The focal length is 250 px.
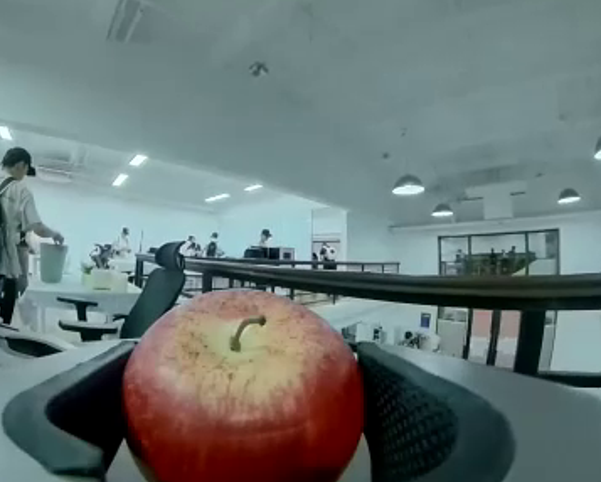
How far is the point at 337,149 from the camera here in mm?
4654

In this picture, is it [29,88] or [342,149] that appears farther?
[342,149]

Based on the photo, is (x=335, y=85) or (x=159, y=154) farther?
(x=335, y=85)

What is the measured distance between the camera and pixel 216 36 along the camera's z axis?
2.28 m

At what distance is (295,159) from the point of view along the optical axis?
3.94 metres

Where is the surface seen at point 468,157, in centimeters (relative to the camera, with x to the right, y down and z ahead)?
(343.1, -157.8, 469.5)

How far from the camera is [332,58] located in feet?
9.07

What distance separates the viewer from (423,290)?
66.8 cm

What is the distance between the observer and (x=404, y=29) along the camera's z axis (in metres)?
2.30

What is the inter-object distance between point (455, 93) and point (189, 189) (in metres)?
5.30

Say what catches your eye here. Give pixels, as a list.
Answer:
- apple (244, 405)

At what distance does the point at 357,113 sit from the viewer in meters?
3.81

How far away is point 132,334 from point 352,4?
3.38 metres

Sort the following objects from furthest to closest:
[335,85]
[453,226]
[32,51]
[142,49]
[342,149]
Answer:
[453,226] → [342,149] → [335,85] → [142,49] → [32,51]

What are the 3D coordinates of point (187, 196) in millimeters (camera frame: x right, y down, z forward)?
(-2551, -1011, 5347)

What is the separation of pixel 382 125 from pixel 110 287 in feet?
14.40

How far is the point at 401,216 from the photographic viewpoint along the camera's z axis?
680.8 cm

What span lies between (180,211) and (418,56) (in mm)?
5100
